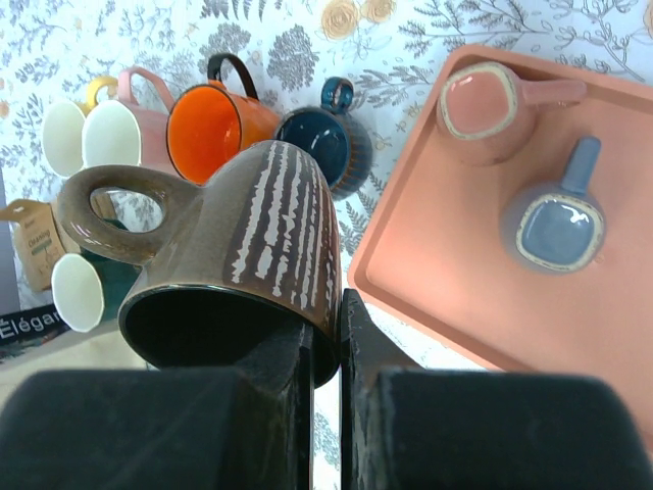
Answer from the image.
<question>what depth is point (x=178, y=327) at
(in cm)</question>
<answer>13.8</answer>
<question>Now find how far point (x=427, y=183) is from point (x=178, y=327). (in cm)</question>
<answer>26.4</answer>
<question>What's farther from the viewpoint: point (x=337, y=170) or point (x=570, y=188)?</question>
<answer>point (x=337, y=170)</answer>
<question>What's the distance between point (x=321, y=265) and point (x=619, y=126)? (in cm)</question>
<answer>28.4</answer>
